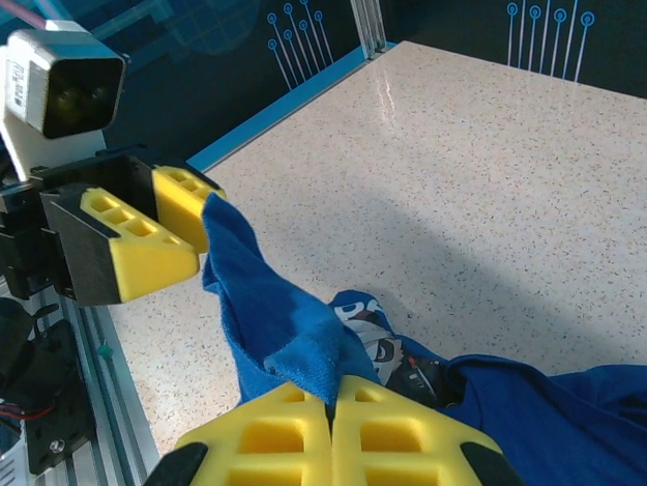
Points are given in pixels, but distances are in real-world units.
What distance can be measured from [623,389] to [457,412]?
4.73 inches

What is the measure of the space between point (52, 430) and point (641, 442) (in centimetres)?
54.2

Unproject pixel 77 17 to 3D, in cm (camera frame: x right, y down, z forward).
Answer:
(-35.0, -32.1, 57.7)

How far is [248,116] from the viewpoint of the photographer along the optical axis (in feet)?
2.63

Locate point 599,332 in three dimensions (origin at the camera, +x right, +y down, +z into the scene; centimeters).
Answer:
(24.0, 7.7, 34.6)

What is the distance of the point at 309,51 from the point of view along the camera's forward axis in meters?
0.80

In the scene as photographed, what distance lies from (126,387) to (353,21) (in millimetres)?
770

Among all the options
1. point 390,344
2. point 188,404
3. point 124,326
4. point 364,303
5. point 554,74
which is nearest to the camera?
point 390,344

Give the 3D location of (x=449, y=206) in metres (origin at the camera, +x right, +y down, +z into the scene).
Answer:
(0.153, -0.044, 0.489)

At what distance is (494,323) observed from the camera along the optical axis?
0.38m

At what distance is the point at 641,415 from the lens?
273mm

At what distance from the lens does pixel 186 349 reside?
1.534ft

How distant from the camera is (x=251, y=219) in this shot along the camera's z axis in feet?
1.92

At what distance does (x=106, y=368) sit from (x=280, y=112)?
53.4 centimetres

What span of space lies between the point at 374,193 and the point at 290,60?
0.40 meters

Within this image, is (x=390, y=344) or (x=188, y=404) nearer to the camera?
(x=390, y=344)

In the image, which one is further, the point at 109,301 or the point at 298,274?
the point at 298,274

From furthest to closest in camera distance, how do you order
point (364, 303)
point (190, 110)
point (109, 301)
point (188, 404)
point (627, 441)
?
1. point (190, 110)
2. point (188, 404)
3. point (364, 303)
4. point (627, 441)
5. point (109, 301)

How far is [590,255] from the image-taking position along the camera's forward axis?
1.292ft

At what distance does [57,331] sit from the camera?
21.52 inches

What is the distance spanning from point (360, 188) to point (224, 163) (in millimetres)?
275

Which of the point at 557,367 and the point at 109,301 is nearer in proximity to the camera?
the point at 109,301

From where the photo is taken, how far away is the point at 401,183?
21.24 inches
